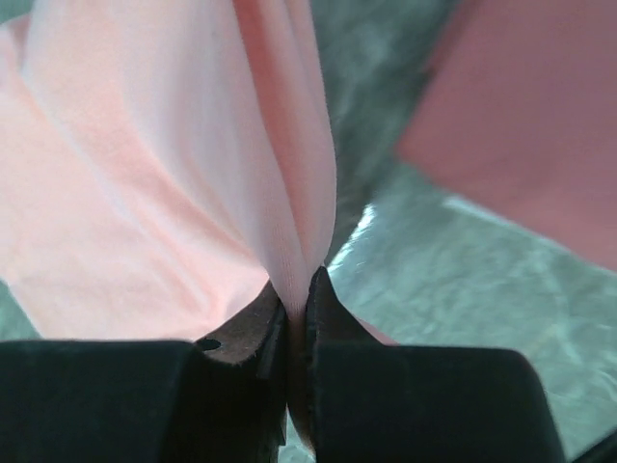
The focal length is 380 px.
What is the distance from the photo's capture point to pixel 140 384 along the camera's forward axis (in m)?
0.03

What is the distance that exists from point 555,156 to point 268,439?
147mm

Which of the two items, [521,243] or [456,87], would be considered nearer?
[456,87]

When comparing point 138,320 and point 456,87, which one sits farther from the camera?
point 138,320

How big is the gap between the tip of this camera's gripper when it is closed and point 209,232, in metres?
0.05

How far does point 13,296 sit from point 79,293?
0.151ft

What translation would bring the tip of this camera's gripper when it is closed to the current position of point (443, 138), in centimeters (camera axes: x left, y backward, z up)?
(-5.8, -0.6, 5.6)

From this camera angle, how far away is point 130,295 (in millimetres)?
227

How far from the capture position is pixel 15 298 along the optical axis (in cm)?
24.2

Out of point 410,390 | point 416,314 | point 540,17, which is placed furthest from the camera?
point 416,314

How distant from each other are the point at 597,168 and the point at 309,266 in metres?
0.12

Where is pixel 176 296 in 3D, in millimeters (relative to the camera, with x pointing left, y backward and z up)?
(77, -208, -37)

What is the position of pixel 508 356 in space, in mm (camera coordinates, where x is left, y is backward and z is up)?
(-17, -33, -11)

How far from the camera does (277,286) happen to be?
0.389 ft

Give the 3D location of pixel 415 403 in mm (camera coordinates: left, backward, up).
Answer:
(-8, -31, -14)

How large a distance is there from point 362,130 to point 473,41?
0.07 m

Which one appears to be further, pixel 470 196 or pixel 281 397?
pixel 470 196

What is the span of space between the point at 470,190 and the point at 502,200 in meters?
0.01

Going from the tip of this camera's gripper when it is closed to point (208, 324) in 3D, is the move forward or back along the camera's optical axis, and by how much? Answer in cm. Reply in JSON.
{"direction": "forward", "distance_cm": 5.4}

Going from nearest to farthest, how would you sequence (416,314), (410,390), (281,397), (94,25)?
(410,390), (281,397), (94,25), (416,314)

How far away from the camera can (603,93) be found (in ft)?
0.47

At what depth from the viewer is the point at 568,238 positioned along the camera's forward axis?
6.36 inches

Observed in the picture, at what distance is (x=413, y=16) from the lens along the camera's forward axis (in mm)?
176

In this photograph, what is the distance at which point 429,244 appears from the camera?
0.23 m

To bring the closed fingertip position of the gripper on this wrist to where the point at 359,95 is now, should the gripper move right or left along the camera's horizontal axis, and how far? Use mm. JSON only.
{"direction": "right", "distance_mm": 27}

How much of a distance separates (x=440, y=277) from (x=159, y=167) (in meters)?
0.17

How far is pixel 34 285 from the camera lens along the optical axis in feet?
0.78
